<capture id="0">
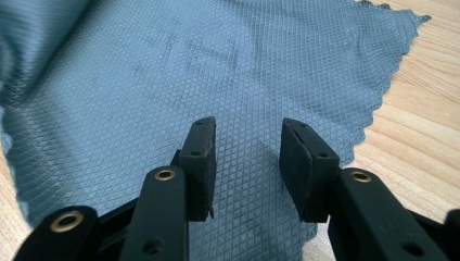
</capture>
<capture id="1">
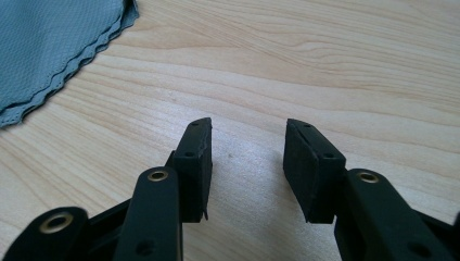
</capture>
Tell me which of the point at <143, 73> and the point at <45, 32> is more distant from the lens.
The point at <45, 32>
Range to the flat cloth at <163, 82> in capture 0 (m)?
0.136 m
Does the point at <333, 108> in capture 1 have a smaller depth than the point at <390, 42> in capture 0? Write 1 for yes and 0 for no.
1
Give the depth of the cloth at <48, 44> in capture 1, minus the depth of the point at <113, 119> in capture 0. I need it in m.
0.035 m
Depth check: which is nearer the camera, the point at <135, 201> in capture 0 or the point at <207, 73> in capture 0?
The point at <135, 201> in capture 0
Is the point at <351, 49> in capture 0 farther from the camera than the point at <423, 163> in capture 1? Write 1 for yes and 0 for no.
1
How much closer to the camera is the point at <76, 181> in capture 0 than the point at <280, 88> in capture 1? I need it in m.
0.042 m
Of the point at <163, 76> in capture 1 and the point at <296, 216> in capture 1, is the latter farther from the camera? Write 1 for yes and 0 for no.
0
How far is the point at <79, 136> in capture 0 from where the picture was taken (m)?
0.117 m
